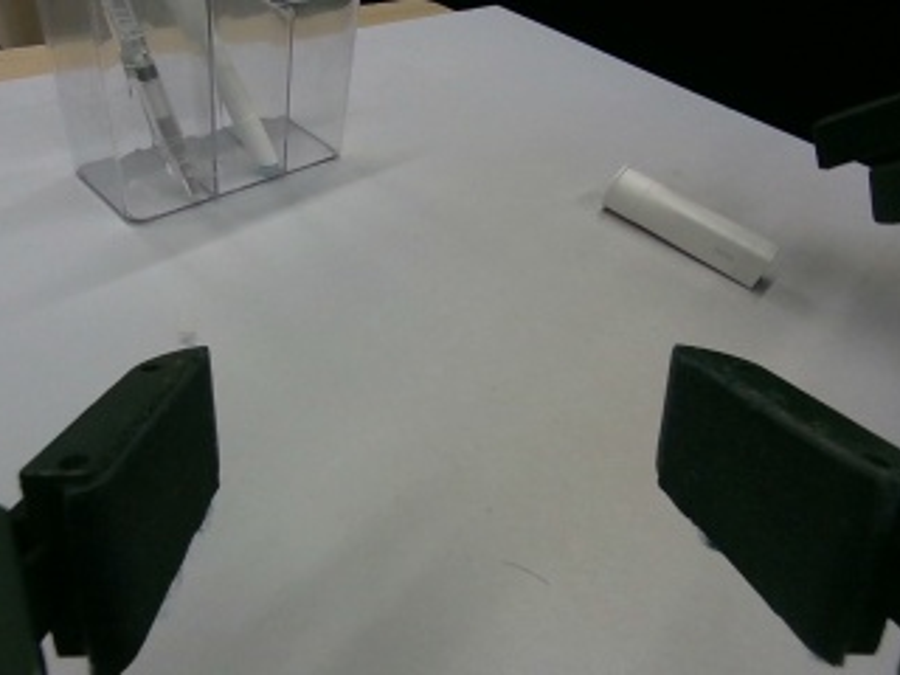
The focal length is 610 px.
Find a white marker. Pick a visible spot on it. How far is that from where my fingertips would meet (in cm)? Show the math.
Where the fingertips would meet: pixel (446, 372), depth: about 11.2 cm
White marker: pixel (712, 237), depth: about 30.8 cm
Ahead = object depth - fingertip depth = 30.8 - 11.2 = 19.6 cm
Right of the fingertips: about 15.5 cm
Down from the fingertips: about -5.7 cm
Total distance = sqrt(ahead^2 + right^2 + down^2) = sqrt(19.6^2 + 15.5^2 + (-5.7)^2) = 25.6 cm
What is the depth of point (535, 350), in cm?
25.3
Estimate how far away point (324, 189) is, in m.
0.317
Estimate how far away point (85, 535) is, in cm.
6.3
